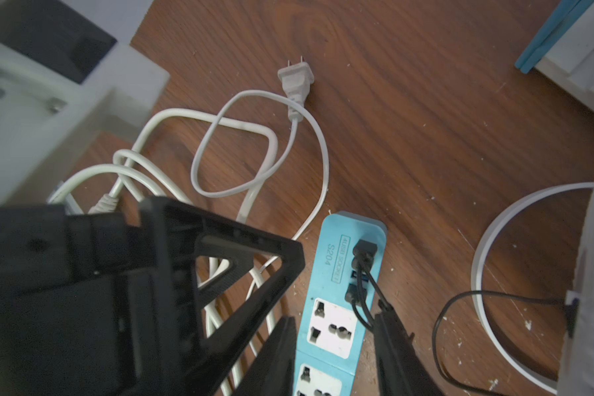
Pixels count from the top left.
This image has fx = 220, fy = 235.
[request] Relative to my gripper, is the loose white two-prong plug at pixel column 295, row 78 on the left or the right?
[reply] Left.
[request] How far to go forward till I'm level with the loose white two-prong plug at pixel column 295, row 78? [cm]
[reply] About 14.8 cm.
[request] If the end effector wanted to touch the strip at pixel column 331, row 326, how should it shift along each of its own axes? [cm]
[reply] Right: 0.2 cm, down: 6.7 cm and forward: 4.9 cm.
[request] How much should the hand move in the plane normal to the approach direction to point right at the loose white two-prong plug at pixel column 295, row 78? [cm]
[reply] Left: 2.8 cm and up: 8.9 cm.
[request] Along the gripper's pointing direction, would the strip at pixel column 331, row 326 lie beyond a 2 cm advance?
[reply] Yes.
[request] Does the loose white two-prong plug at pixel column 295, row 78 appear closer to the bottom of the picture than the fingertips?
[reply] No.
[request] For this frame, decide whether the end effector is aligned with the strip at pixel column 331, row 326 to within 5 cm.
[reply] No.
